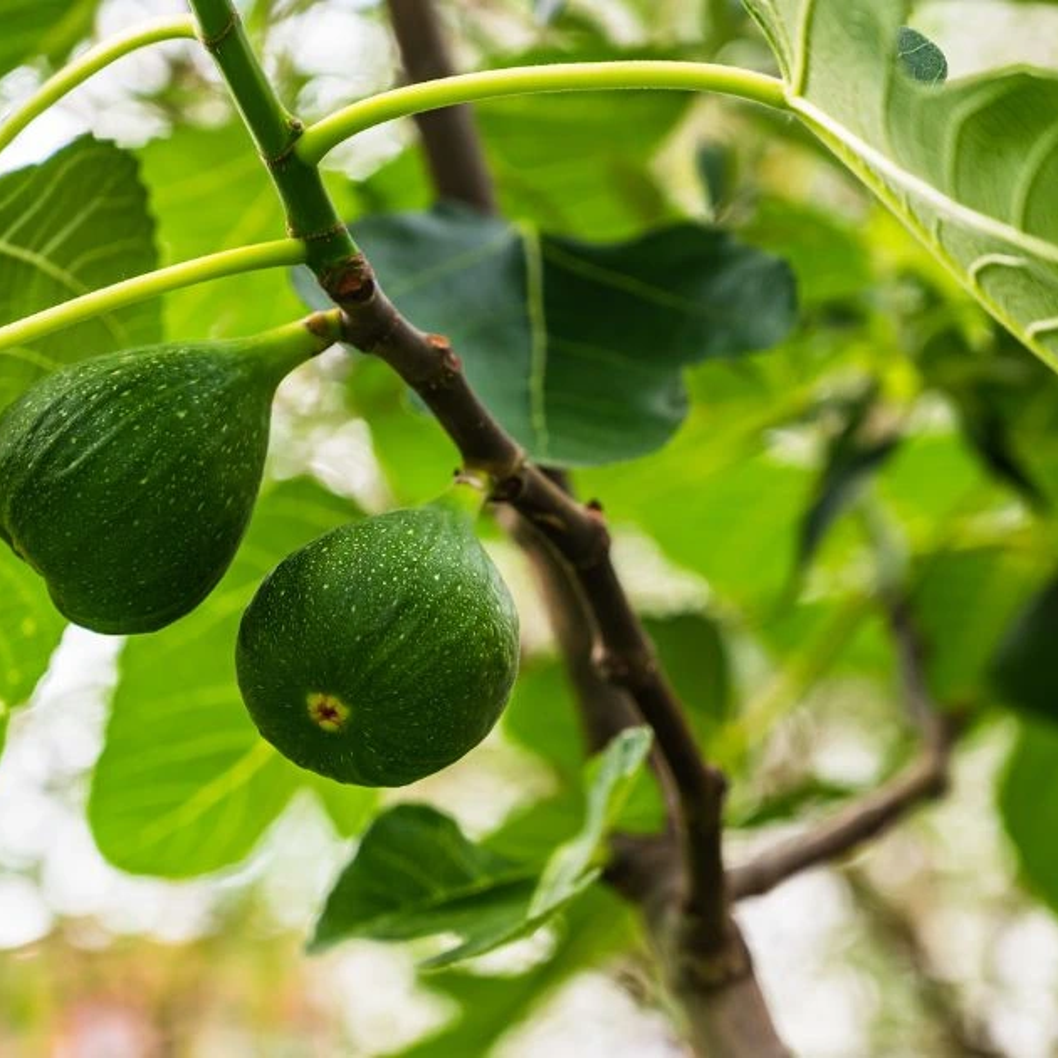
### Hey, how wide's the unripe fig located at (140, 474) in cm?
3.8cm

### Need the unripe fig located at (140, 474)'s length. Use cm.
5.5cm

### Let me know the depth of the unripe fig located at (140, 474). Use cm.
34.1cm

